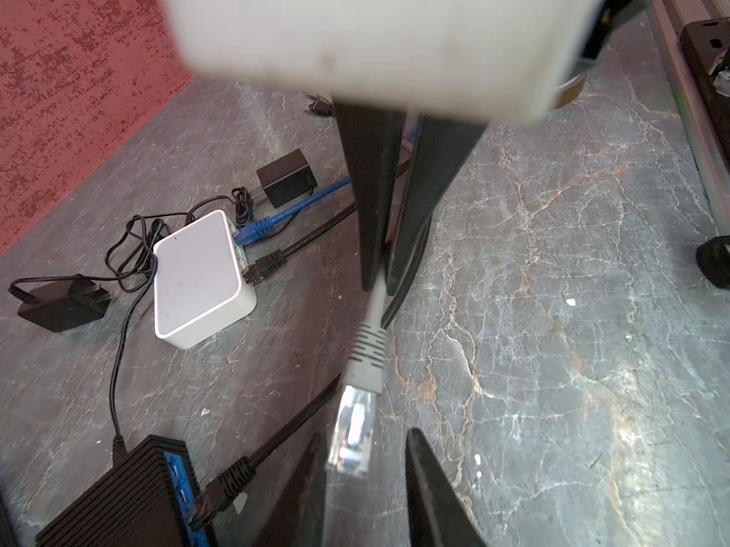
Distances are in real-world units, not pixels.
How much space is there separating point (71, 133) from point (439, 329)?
0.610 meters

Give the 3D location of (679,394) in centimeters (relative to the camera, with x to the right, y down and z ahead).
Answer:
(15.0, 5.4, 14.6)

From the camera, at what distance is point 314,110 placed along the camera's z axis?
394 mm

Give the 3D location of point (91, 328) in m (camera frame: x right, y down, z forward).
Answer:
(-0.246, 0.046, 0.279)

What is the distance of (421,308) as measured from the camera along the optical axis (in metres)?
0.206

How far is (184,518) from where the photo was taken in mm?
152

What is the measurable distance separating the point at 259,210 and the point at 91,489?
0.227m

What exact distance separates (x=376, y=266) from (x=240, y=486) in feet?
0.440

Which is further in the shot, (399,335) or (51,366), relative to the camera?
(51,366)

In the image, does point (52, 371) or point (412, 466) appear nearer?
point (412, 466)

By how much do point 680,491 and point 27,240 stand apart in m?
0.645

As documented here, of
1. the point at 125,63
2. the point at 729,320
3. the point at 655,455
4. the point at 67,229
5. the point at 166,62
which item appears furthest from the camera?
the point at 166,62

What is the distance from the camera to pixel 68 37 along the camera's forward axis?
0.451 meters

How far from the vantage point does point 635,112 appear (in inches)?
10.09

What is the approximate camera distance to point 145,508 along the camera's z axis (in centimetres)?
15.3

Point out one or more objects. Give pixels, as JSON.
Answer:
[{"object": "clear plug", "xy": [351, 436]}]

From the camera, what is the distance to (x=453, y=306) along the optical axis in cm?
20.2

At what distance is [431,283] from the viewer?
21.5 cm
